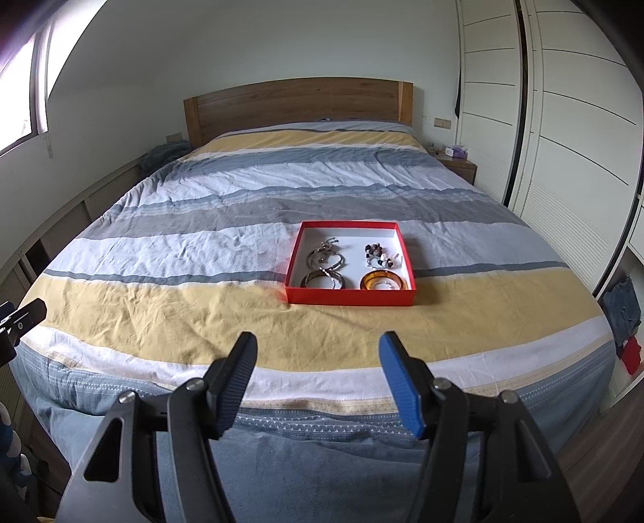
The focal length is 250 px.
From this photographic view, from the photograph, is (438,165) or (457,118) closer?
(438,165)

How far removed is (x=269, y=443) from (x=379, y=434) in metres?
0.119

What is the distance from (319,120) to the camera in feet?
5.494

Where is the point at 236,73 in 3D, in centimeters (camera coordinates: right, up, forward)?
(-65.5, 157.6, 142.9)

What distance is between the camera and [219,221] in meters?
0.630

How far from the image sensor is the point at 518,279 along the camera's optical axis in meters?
0.404

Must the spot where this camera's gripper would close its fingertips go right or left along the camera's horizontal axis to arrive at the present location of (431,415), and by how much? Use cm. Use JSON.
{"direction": "right", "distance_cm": 3.5}

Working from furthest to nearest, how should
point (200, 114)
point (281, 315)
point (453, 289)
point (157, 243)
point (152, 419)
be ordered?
1. point (200, 114)
2. point (157, 243)
3. point (453, 289)
4. point (281, 315)
5. point (152, 419)

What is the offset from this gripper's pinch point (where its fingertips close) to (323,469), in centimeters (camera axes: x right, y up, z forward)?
(0.4, -15.5, 5.3)

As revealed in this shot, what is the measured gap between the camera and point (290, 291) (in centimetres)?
38.2

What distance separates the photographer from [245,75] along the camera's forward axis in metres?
1.447

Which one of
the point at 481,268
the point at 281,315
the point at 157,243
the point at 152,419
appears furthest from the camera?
the point at 157,243

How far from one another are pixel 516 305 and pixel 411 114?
1865 millimetres

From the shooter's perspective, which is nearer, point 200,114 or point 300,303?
point 300,303

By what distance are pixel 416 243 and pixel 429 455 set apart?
1.674 feet

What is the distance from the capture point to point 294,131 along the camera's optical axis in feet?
4.717

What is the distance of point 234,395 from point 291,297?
0.308 metres

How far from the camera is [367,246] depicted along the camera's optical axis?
0.498 meters

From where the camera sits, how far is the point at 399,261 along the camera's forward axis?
46.5cm

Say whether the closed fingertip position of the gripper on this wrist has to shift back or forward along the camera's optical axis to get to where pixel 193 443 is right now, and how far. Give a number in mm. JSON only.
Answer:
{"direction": "back", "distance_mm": 81}

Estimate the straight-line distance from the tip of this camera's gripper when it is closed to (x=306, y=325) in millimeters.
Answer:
228

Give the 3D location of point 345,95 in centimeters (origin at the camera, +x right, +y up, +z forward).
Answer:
(21.0, 136.1, 155.8)

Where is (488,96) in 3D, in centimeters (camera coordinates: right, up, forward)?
(127.2, 130.0, 116.0)

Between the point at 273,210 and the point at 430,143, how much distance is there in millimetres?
1889

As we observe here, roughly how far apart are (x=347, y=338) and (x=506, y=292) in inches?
13.23

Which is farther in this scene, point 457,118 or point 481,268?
point 457,118

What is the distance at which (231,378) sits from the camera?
80 millimetres
